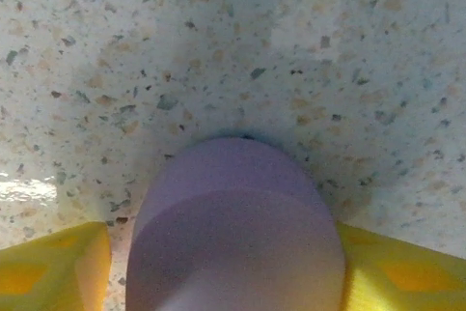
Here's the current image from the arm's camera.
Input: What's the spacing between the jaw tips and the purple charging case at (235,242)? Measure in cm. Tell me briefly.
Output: That's about 2.9 cm.
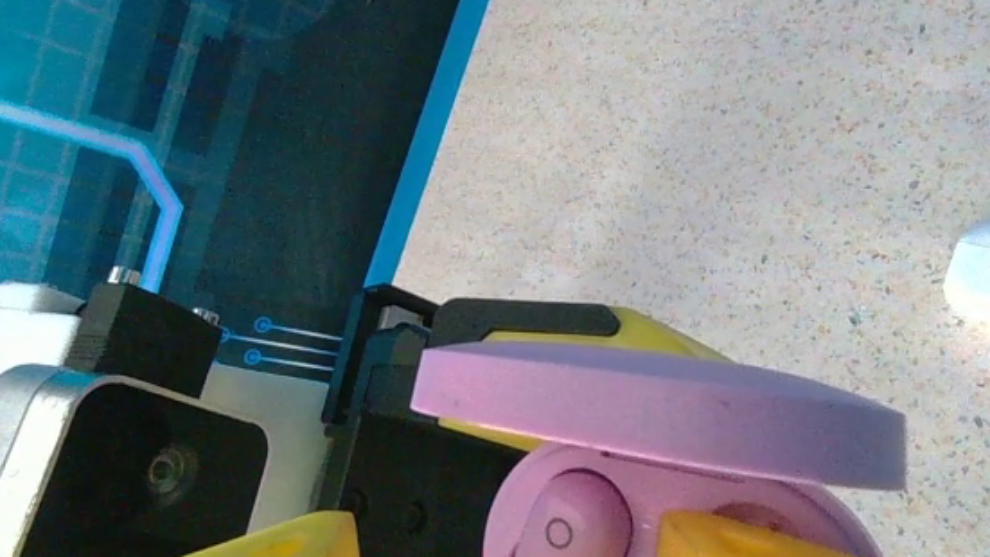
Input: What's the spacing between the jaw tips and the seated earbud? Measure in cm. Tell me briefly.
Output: That's about 1.0 cm.
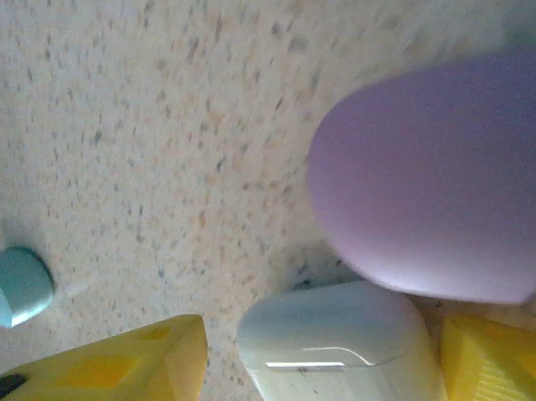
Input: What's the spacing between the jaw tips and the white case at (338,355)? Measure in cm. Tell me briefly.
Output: That's about 0.6 cm.
